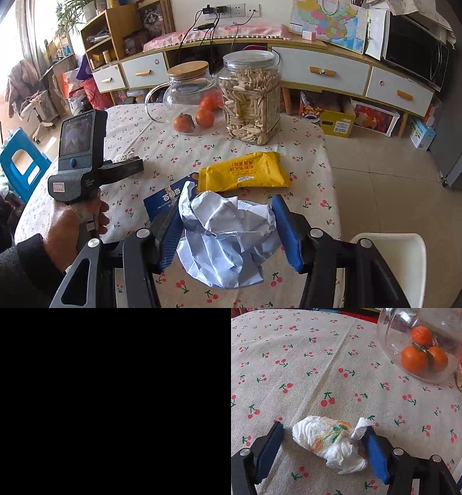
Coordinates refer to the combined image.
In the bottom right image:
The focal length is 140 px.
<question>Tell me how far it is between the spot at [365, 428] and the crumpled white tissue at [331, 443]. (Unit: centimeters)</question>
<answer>Looks like 2.6 centimeters.</answer>
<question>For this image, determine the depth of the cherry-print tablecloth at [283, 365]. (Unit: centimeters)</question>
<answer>Approximately 15.3 centimeters.</answer>
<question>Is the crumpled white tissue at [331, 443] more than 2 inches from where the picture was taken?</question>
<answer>Yes</answer>
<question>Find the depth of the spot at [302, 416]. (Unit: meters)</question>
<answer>I'd say 0.123 meters.</answer>
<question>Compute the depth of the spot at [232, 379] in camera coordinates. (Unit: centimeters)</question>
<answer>13.4 centimeters, roughly.</answer>
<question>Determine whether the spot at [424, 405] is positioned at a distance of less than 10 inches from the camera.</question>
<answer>Yes</answer>
